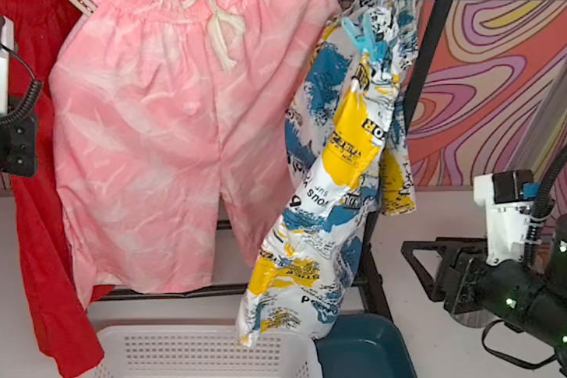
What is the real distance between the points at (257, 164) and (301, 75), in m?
0.155
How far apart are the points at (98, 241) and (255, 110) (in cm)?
29.5
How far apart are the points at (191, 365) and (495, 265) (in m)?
0.514
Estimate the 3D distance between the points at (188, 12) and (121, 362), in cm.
54.4
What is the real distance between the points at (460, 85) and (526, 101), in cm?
14.1
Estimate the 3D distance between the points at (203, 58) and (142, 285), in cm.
37.5
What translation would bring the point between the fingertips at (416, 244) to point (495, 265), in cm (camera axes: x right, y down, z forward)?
4.3, 2.1, -9.9
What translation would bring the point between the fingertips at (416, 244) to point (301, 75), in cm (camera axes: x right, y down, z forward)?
-11.3, -23.5, 13.2
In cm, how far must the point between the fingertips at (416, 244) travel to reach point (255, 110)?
30.1
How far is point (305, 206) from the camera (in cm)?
61.8
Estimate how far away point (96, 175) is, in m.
0.718
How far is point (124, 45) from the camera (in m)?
0.631
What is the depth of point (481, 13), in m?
0.976
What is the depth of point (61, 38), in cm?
62.0
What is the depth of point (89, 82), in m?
0.635
